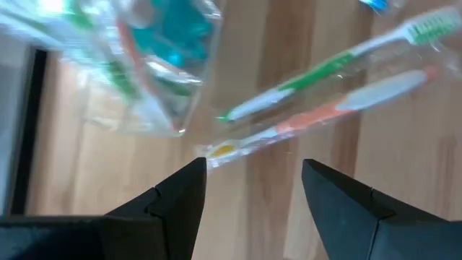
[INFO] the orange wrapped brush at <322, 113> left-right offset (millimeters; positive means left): -62
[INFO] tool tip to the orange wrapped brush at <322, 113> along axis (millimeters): 85
